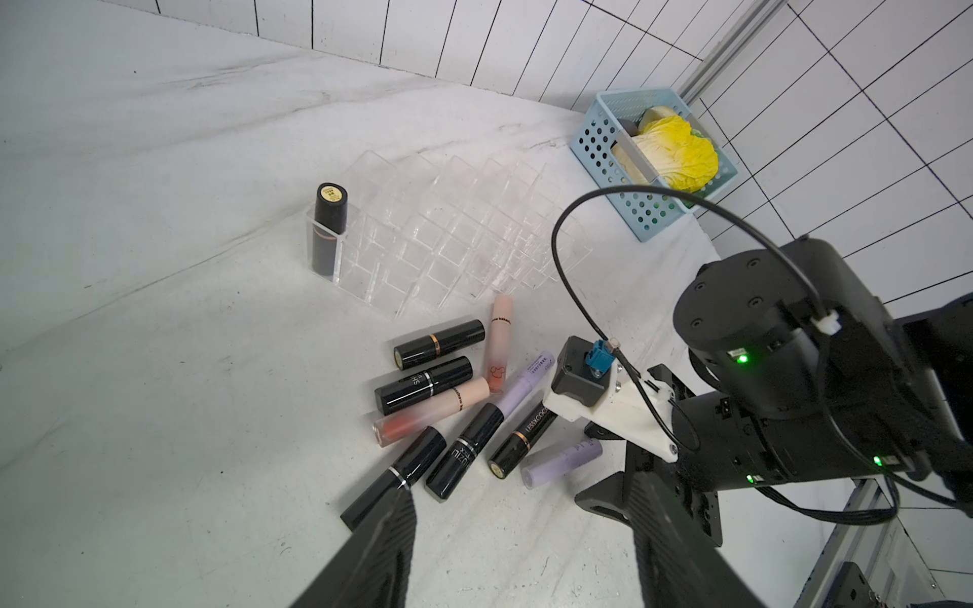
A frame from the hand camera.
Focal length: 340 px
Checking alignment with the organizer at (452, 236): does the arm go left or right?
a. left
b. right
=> a.
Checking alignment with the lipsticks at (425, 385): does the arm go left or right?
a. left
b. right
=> a.
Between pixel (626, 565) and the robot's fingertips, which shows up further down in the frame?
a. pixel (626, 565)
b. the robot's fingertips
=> a.
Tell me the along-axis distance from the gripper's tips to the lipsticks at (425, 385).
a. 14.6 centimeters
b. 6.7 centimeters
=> a.
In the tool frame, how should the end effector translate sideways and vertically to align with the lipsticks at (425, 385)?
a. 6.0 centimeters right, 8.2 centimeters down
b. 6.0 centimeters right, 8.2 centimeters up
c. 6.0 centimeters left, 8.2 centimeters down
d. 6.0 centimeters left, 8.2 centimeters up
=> c.
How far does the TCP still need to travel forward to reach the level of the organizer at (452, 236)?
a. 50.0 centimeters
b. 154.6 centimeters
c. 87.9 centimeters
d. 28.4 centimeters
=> d.
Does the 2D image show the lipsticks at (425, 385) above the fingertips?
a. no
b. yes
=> b.
